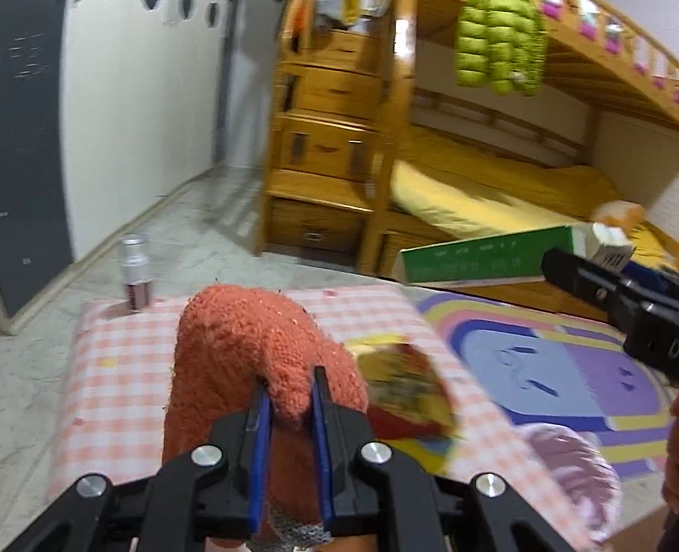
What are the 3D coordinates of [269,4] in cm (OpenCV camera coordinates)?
(-42.7, -198.2, 212.7)

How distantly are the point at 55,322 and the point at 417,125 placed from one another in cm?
244.5

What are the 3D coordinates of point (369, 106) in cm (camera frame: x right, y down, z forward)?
(18.4, -91.4, 186.1)

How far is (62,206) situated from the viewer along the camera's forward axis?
95.0 cm

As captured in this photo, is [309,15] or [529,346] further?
[309,15]

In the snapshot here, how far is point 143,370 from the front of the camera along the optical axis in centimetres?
33.3

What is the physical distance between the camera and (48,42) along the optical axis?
2.128 ft

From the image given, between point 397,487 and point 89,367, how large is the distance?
14.75 inches

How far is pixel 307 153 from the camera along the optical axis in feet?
5.33

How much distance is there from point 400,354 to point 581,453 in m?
0.54

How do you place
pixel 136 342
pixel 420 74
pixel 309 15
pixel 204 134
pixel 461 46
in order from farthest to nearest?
pixel 420 74
pixel 204 134
pixel 309 15
pixel 461 46
pixel 136 342

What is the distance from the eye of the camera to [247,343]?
0.11m

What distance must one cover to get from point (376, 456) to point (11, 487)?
862 mm

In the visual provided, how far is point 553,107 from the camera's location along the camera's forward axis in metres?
2.40

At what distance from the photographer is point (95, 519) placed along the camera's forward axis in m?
0.05

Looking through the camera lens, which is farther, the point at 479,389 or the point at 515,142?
the point at 515,142

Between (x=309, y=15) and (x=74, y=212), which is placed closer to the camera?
(x=74, y=212)

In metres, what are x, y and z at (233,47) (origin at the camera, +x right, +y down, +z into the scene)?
(-0.699, -1.667, 2.227)

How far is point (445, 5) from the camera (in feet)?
4.19

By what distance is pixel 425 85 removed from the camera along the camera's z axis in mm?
2396

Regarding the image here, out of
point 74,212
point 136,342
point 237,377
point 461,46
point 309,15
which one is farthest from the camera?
point 309,15

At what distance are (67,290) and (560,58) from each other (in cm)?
260.3

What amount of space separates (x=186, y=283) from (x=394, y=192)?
0.83 meters
